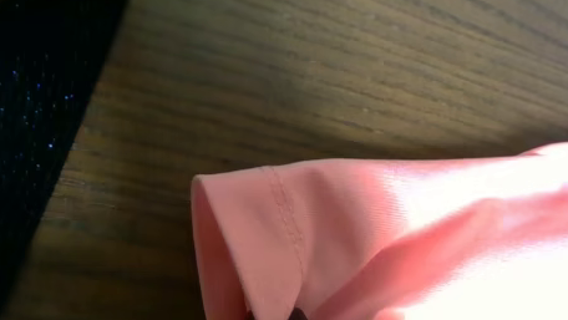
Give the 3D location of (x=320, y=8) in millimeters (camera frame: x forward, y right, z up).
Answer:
(141, 12, 51)

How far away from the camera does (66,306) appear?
0.092 m

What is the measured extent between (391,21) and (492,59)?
0.046 m

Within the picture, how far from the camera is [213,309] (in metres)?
0.102

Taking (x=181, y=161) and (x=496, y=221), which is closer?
(x=181, y=161)

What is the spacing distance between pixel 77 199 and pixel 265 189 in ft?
0.159

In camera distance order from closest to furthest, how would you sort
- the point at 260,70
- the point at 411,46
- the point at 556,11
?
1. the point at 260,70
2. the point at 411,46
3. the point at 556,11

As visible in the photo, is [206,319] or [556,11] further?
[556,11]

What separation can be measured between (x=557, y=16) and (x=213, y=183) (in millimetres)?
171

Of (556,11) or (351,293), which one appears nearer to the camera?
(351,293)

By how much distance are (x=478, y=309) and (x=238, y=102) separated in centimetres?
9.8

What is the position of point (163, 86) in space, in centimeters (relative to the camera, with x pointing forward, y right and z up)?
(11.5, -3.4, 2.1)

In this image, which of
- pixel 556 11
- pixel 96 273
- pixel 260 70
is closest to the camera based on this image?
pixel 96 273

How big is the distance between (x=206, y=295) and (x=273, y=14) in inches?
3.53

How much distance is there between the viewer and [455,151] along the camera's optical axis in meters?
0.146

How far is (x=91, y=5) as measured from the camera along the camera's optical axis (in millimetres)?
110

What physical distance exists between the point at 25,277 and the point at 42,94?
0.045 meters

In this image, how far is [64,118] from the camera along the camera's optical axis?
10.1 cm

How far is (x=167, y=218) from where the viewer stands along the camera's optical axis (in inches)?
4.16

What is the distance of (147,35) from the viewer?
0.384 ft

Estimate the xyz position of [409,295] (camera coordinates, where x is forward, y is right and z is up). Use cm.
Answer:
(11.7, 3.7, -4.0)

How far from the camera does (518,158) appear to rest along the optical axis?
0.480 feet

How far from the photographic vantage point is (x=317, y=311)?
107mm
